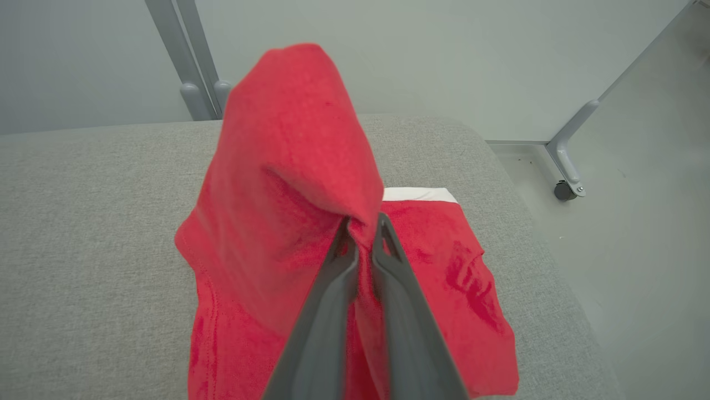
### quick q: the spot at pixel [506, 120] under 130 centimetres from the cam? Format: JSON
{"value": true}

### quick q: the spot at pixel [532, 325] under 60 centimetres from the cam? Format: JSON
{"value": true}

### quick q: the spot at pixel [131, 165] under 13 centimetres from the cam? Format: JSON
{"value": false}

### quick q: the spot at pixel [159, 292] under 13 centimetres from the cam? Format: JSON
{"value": false}

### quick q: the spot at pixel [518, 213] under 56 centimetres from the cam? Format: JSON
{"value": true}

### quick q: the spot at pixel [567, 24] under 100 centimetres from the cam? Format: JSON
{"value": true}

